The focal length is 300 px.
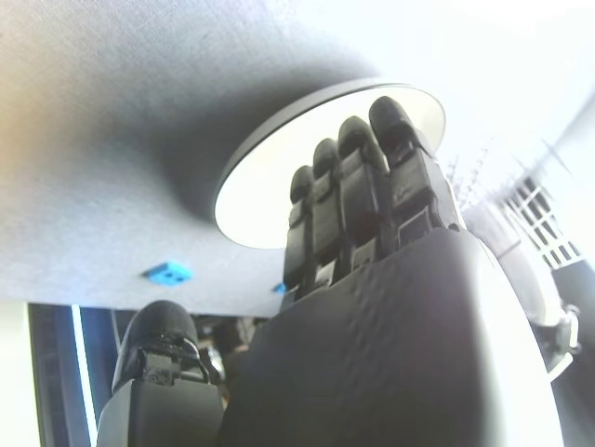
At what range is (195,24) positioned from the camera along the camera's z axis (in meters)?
0.136

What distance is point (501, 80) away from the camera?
25.9 cm

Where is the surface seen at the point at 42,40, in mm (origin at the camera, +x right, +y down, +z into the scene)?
(-111, -79, 119)

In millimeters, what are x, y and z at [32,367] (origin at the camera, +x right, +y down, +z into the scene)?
(-398, 180, 414)

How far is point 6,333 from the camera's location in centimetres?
40.8

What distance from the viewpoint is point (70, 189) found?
0.602ft

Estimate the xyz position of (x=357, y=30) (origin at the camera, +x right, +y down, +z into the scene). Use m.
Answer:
(0.021, -0.113, 0.165)

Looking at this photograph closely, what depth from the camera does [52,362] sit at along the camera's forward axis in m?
0.438

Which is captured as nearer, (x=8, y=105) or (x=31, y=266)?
(x=8, y=105)

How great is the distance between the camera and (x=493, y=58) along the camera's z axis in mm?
229

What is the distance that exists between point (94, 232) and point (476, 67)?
1.016ft

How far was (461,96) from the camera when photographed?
0.255 metres

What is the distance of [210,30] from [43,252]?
0.199 m

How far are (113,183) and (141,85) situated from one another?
0.073m

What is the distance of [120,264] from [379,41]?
0.268 meters

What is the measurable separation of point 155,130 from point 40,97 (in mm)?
51

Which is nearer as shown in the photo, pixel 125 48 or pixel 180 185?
pixel 125 48

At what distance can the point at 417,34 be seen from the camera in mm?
184

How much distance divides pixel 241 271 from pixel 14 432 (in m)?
0.341

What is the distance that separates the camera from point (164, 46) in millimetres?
138

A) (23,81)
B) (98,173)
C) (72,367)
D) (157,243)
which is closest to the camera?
(23,81)

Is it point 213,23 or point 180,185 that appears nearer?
point 213,23

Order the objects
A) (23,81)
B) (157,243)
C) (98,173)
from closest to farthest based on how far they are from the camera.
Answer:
(23,81), (98,173), (157,243)
